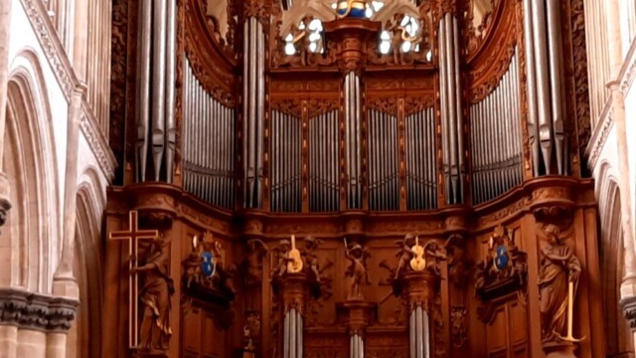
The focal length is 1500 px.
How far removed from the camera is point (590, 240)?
946 inches

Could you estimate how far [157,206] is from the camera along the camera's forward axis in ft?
79.4

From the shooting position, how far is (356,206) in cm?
2695

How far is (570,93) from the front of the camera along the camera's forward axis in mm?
25378

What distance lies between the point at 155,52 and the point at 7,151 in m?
5.81

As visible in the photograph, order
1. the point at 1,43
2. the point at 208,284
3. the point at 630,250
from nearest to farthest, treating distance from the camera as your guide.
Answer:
the point at 1,43 → the point at 630,250 → the point at 208,284

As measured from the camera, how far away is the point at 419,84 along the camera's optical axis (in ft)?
91.4

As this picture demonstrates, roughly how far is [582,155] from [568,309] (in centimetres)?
310

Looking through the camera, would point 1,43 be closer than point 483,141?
Yes

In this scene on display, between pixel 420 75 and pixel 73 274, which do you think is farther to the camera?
pixel 420 75

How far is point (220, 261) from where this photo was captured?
25.7 m

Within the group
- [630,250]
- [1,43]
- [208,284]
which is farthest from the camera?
[208,284]

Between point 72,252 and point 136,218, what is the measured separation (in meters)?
2.29

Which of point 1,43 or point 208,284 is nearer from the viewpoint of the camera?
point 1,43

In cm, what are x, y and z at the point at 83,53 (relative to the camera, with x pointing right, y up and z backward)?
(-350, 189, -2278)

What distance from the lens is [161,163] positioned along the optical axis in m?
24.7

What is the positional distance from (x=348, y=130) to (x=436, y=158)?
171 cm

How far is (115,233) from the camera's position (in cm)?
2337

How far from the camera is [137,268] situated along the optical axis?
2353cm

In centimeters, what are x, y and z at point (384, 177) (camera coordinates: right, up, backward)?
(120, 3, -2725)

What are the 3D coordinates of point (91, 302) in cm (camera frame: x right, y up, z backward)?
(-360, -197, -2438)

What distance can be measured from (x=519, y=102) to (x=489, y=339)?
409cm

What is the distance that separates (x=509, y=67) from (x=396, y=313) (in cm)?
478
